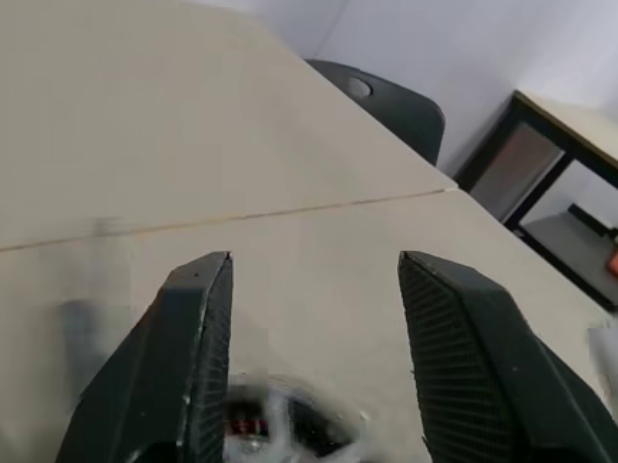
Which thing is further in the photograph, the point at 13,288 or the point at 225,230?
the point at 225,230

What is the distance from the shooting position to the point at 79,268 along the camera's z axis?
244mm

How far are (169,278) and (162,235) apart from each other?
21.4cm

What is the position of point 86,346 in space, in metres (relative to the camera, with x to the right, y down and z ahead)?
(-0.087, 0.045, 0.215)

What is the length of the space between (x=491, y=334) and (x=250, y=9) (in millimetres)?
747

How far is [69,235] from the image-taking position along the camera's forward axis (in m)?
0.26

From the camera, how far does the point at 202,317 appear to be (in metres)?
0.07

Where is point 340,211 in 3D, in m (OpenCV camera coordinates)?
(0.023, -0.015, 0.429)

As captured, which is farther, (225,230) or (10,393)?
(225,230)

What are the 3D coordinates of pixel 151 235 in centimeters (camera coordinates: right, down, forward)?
(-8.1, 0.2, 28.7)

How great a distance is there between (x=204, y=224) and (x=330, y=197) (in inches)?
5.63

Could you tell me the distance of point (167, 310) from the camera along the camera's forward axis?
7.6 centimetres

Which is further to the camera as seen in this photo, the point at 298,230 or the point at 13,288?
the point at 298,230

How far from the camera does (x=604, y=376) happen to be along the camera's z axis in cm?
11.5

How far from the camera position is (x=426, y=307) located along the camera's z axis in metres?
0.09

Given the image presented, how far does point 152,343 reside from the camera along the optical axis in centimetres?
7.0

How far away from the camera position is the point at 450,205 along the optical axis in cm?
57.6

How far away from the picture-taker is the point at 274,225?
36.0 centimetres
